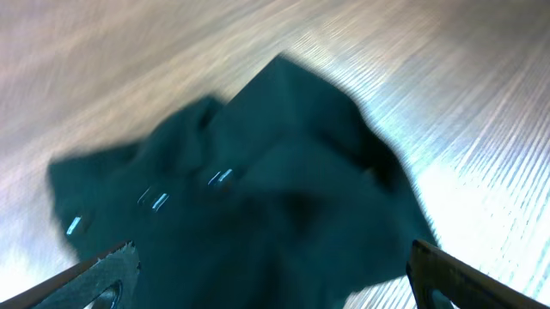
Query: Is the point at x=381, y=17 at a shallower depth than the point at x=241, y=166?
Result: No
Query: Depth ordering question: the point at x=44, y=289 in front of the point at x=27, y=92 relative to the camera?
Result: Yes
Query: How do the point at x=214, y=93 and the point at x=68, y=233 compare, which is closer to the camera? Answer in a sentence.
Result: Of the point at x=214, y=93 and the point at x=68, y=233, the shallower in depth is the point at x=68, y=233.
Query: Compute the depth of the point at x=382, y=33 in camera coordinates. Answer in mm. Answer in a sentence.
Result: The point at x=382, y=33 is at a depth of 327 millimeters.
